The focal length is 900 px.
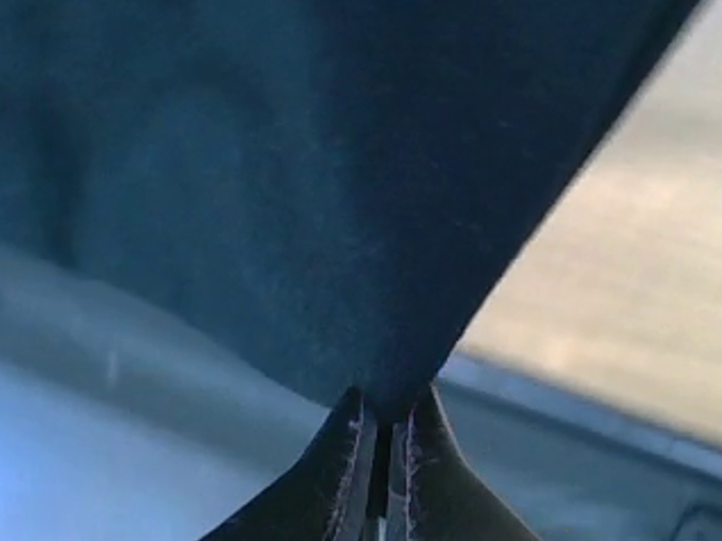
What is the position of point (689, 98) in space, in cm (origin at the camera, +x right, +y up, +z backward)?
(10.8, 5.6, -28.9)

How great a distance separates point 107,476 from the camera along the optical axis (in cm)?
63.6

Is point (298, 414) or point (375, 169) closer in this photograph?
point (375, 169)

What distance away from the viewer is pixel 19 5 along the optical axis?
27.4 centimetres

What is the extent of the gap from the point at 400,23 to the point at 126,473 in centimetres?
45.6

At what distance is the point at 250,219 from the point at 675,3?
0.144 meters

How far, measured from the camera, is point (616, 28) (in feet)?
0.848

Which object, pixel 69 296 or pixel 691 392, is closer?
pixel 691 392

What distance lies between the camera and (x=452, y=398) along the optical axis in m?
0.434

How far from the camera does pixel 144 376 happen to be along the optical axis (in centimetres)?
53.8

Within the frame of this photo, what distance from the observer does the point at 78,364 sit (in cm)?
56.3

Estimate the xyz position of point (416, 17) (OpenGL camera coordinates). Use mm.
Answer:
(16, 71, -254)

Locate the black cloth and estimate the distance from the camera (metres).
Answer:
[262, 28], 0.263 metres

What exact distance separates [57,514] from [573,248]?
0.518 m

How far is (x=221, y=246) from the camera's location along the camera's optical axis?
28.6 centimetres

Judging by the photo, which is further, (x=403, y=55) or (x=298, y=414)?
(x=298, y=414)

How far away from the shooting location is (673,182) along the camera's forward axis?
0.310m

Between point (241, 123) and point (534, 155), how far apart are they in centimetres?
8.9
